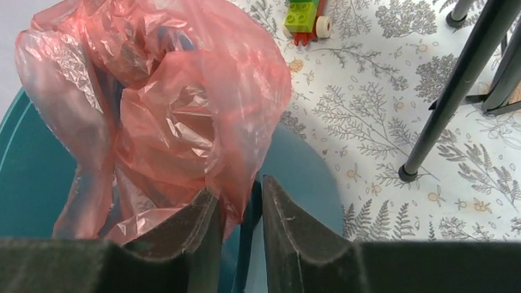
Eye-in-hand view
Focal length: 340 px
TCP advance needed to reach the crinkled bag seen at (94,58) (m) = 0.06
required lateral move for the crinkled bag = left
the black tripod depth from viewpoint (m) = 0.16
